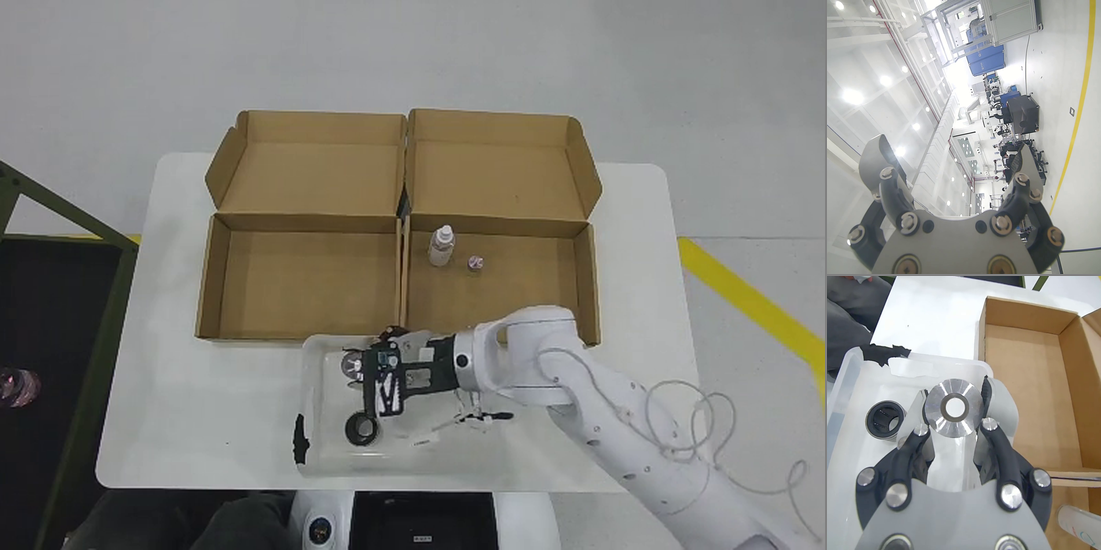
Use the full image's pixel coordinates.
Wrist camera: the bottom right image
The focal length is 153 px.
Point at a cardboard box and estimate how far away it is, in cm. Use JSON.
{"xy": [1033, 395], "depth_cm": 30.4}
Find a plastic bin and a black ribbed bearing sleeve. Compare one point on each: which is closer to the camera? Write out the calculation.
Plastic bin: at (841, 371), depth ≈ 18.6 cm
Black ribbed bearing sleeve: at (885, 419), depth ≈ 23.8 cm
Compare the depths: 18.6 < 23.8
Closer: plastic bin
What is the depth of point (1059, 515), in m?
0.224
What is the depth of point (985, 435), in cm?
8.5
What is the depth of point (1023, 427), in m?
0.279
